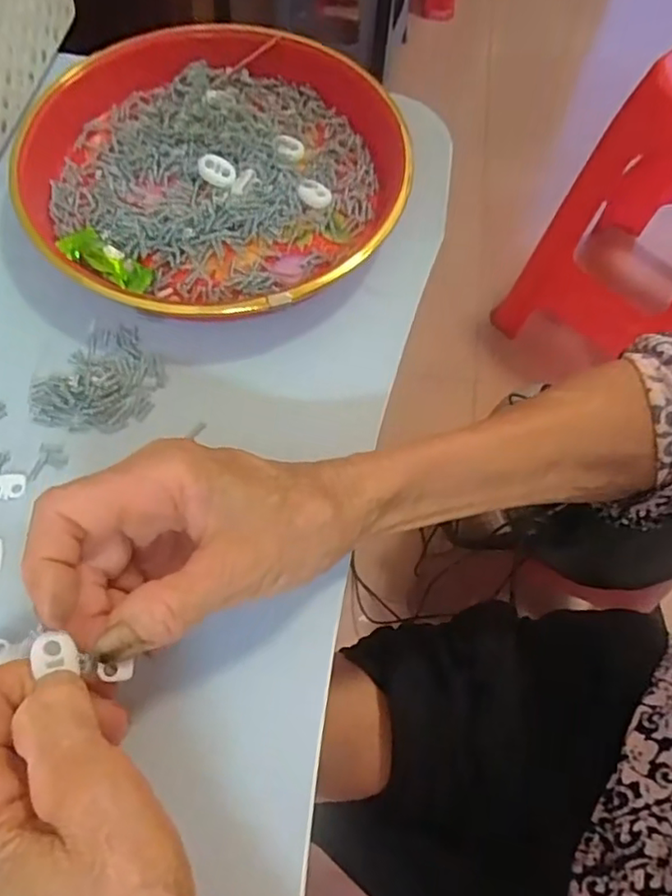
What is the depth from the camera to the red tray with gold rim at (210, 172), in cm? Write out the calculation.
Edges: (9, 170), (411, 170)
Real span parallel to the image plane ≈ 23.5 cm
Apparent span = 411 - 9 = 402 px
Focal length ≈ 630 px
Distance from the camera = focal length * real span / apparent span = 630 * 23.5 / 402 = 36.8 cm
